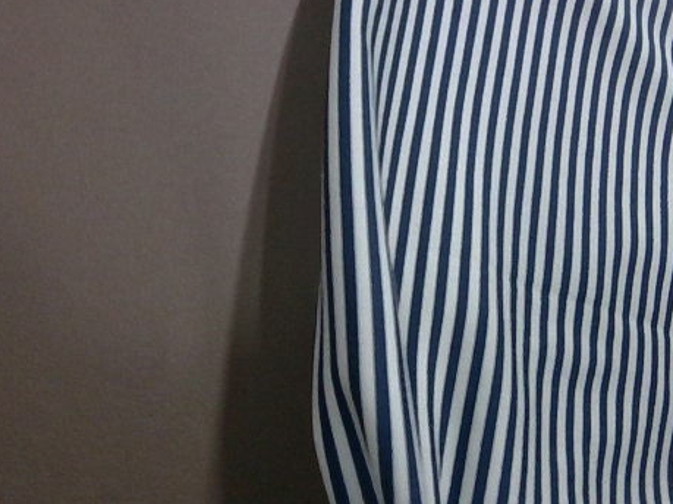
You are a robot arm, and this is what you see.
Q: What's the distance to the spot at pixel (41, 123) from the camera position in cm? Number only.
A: 16.7
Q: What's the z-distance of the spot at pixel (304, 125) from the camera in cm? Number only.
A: 19.0
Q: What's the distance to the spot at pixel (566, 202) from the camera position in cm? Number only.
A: 21.2
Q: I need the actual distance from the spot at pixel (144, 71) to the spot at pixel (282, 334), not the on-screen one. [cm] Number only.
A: 7.6
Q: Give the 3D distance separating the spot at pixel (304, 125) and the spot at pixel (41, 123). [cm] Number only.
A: 6.6
